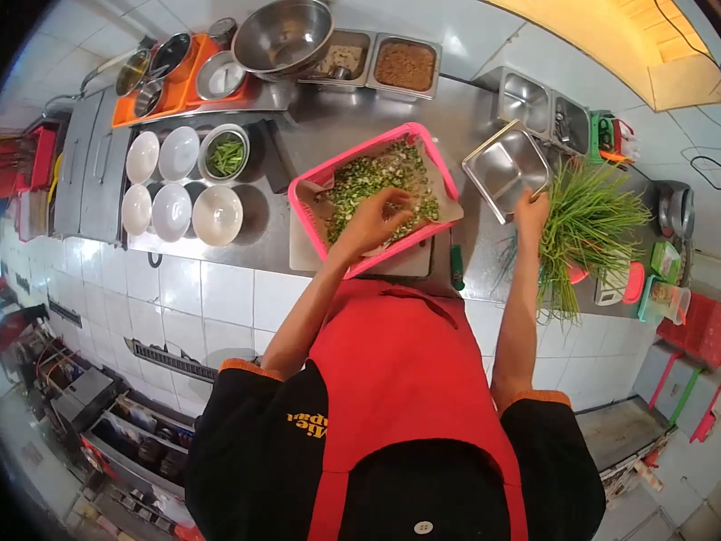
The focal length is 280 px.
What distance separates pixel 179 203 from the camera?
2.070 feet

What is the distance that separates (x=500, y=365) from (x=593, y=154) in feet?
2.100

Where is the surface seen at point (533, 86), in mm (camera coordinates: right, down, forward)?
(457, -514, 523)

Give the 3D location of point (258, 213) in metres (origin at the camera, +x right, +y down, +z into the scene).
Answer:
(-0.266, -0.147, 0.676)

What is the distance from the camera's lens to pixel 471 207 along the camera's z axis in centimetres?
66.4

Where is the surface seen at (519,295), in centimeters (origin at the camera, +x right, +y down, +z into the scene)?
(27.9, 4.4, 43.2)

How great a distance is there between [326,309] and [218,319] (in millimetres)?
1572

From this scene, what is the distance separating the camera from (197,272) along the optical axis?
1.642 m

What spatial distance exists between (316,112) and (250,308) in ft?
4.386

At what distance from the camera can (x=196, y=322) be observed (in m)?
1.690

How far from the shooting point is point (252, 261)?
2.299 ft

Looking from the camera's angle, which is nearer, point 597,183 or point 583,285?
point 597,183

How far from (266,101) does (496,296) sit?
2.718 ft

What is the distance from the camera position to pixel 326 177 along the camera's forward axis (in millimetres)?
610

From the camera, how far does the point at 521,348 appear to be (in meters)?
0.415

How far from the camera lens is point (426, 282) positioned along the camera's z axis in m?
0.700

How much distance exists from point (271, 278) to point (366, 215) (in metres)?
1.271

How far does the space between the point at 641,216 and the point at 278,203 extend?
92.0 centimetres

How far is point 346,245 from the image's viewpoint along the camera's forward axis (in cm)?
42.9
